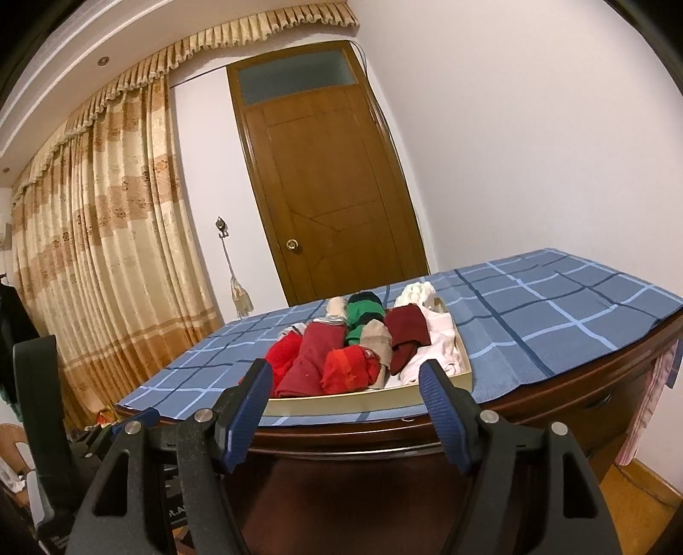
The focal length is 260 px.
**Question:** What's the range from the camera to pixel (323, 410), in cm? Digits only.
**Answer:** 26.0

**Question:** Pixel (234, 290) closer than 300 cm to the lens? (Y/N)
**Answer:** Y

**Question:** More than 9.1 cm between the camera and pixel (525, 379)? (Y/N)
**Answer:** Y

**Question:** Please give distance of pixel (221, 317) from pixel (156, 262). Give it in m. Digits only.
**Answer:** 0.525

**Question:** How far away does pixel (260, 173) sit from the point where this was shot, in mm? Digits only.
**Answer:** 1400

